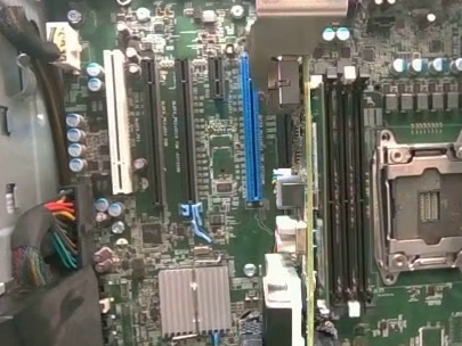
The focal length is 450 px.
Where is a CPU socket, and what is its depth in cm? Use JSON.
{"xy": [428, 207], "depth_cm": 29.8}
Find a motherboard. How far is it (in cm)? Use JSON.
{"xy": [432, 230], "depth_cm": 29.9}
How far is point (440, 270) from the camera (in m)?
0.304
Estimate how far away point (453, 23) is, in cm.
29.2
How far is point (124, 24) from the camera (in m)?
0.273
